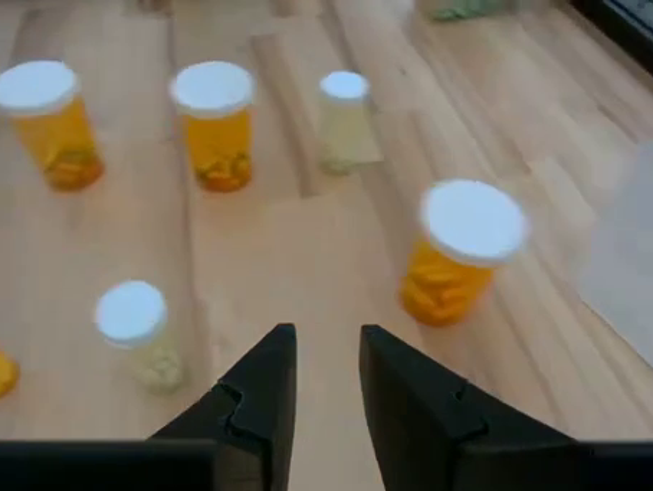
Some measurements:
Q1. Hit the white cap at [475, 222] from its left side, as seen in the image: would it move toward the picture's middle?
A1. no

Q2. Which side of the photo is the white cap at [475, 222] on, left or right?
A2. right

